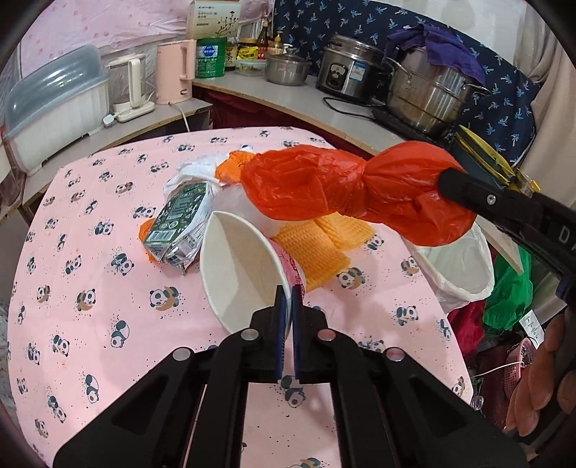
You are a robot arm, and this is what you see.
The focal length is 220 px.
Estimate the distance between the camera and the red bag at pixel (342, 187). In mm, please. Tell me briefly.
Answer: Maybe 127mm.
Estimate the distance between the camera and the bin at pixel (464, 266). In mm, please. Tell me briefly.
Answer: Maybe 389mm.
Estimate the distance between the camera and the white paper cup at pixel (238, 266). In mm, please. Tell me briefly.
Answer: Maybe 148mm.
Estimate the distance between the camera and the pink panda tablecloth at pixel (108, 288). In mm, please. Tell me briefly.
Answer: Maybe 193mm.
Estimate the distance between the camera and the crushed green drink carton at pixel (180, 223). In mm, please. Tell me briefly.
Answer: Maybe 214mm.
Estimate the distance between the camera and point (363, 329). In mm, please. Tell me briefly.
Answer: Maybe 221mm.
Distance from camera to point (168, 121) minus distance to point (239, 303): what is it? In mm, please. Tell me briefly.
Answer: About 397mm further away.
